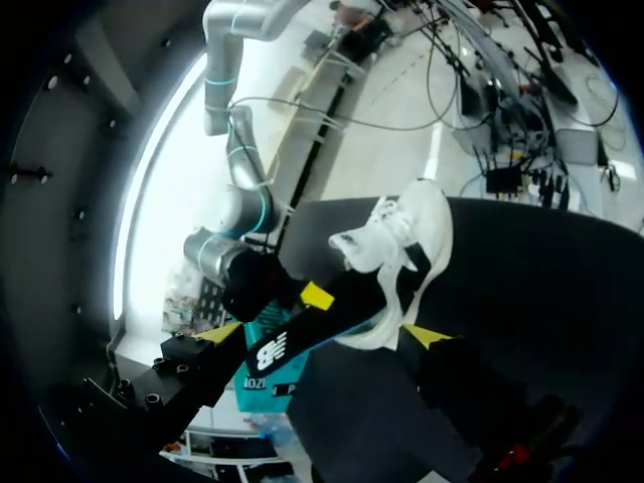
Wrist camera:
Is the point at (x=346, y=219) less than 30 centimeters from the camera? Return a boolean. false
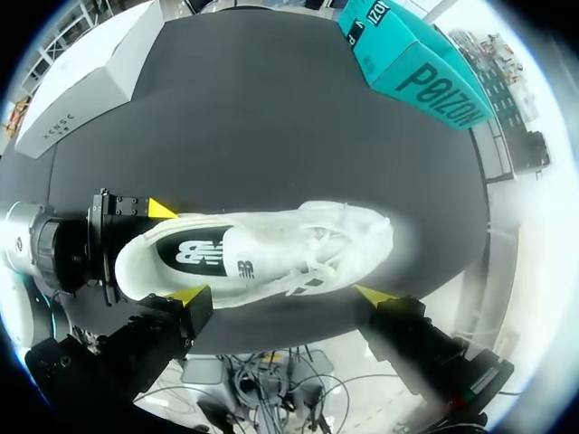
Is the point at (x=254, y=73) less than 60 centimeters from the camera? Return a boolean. true
